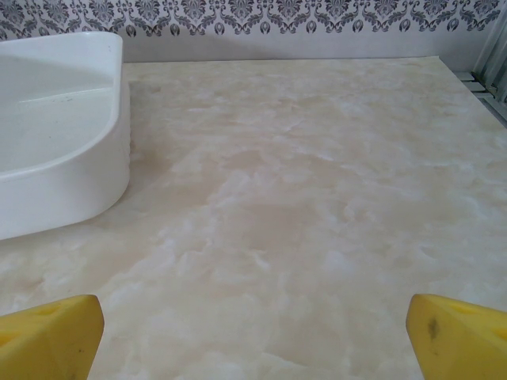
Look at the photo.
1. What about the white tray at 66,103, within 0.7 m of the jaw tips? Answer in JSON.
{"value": true}
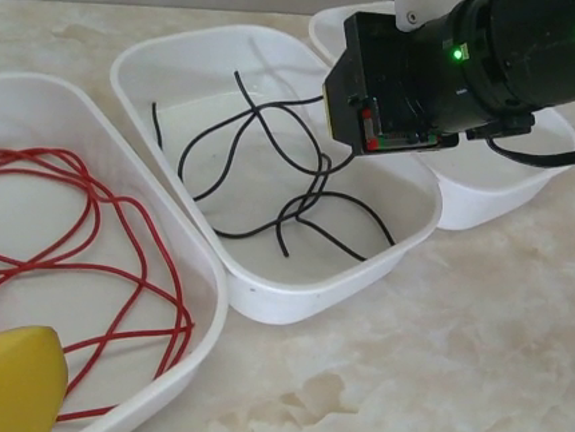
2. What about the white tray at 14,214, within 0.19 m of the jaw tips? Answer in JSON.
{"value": false}
